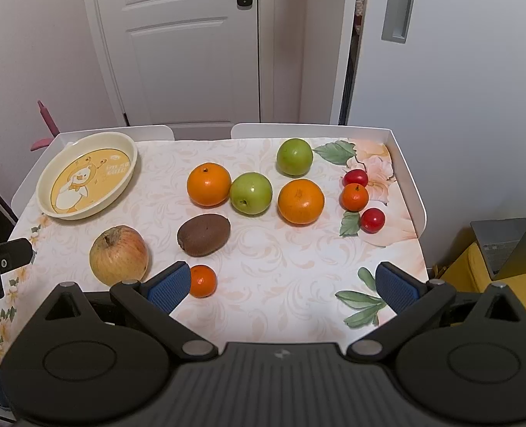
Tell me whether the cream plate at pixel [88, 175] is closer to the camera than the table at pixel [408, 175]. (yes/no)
no
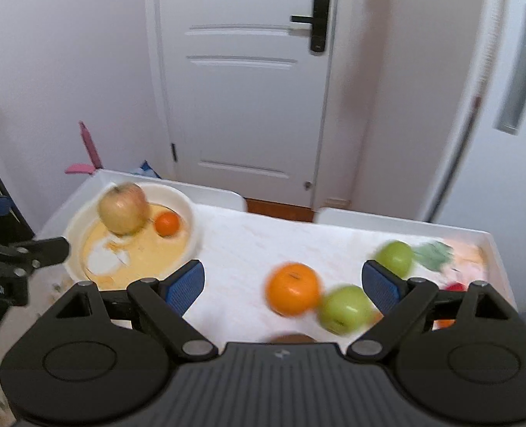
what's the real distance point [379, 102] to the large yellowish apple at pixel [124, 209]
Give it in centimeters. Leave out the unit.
89.0
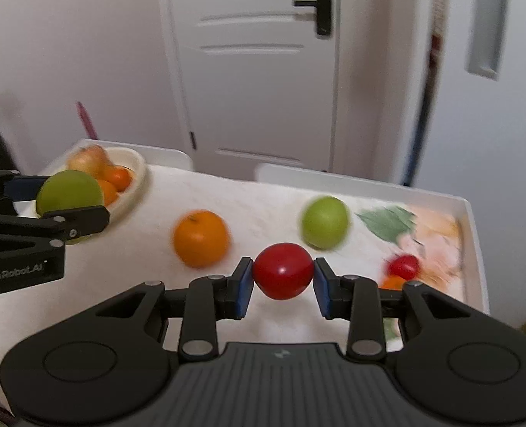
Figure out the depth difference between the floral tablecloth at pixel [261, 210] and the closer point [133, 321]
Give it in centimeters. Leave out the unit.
28.5
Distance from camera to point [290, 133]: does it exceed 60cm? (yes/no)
yes
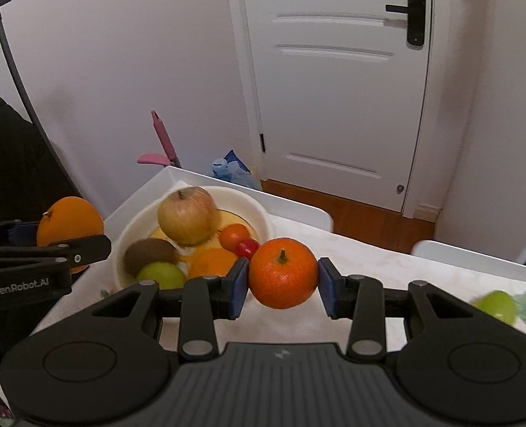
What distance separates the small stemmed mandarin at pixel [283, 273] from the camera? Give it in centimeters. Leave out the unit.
12.5
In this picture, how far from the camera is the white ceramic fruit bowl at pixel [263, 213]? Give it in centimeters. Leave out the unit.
34.3
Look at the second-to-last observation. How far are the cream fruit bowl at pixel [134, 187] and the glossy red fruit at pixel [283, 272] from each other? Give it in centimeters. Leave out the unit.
29.9
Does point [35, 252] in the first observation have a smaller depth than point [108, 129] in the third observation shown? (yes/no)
yes
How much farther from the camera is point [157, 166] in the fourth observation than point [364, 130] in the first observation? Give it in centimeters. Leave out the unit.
54.7
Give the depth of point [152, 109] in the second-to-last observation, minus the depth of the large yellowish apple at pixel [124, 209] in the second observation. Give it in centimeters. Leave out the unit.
90.6
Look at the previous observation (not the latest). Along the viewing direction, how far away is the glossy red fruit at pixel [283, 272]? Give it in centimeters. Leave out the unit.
12.8
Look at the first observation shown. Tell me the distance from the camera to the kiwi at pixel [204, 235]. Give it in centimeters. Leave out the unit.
32.5
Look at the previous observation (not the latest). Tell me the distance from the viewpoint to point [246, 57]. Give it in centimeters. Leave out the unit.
111.0
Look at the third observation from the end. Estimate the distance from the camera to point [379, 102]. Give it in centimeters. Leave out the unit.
89.6
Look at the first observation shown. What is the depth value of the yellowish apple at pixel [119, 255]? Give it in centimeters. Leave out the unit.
27.7
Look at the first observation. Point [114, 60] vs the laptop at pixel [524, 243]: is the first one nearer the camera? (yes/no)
no
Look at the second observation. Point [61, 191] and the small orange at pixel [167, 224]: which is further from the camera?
point [61, 191]
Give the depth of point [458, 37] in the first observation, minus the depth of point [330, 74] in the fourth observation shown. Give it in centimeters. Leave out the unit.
-68.6
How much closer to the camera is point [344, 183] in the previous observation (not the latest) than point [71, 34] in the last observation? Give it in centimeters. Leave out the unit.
19.5
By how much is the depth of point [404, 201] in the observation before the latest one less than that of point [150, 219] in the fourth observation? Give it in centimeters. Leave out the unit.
6.1
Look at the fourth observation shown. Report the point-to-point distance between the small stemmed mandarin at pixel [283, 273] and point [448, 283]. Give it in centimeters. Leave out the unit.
24.9
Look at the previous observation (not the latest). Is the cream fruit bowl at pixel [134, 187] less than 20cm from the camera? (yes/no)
no
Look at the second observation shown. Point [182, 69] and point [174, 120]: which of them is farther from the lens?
point [174, 120]
